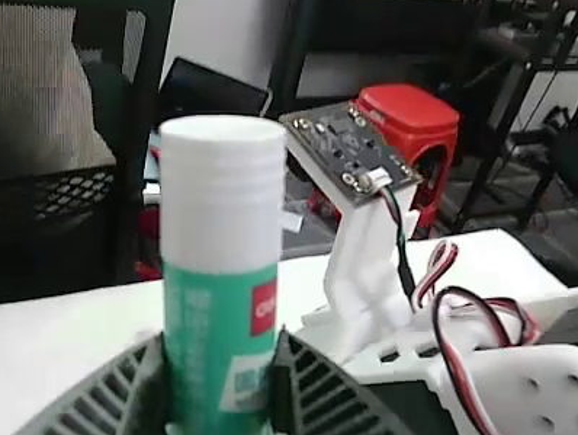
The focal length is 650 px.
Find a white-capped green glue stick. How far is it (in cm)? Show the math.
Location: (220, 316)
Opposite edges: (165, 343), (275, 349)
Span in pixels = √((275 − 165)² + (349 − 343)²) = 110 px
Physical span ≈ 2.1 cm
Depth = focal length × physical span ÷ span in pixels = 650 × 2.1 ÷ 110 = 12.4 cm
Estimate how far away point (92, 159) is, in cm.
82.7
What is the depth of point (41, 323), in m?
0.595
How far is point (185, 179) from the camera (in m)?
0.110
